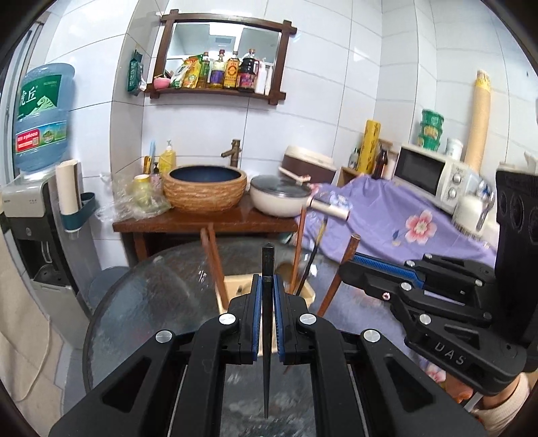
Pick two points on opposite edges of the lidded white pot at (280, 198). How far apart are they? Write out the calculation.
True size: about 44.9 cm
Edge pixels: (249, 190), (349, 212)
Size in pixels = sqrt((349 - 249)^2 + (212 - 190)^2) = 102 px
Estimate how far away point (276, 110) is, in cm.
106.6
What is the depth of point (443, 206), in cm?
70.6
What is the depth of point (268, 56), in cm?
89.2
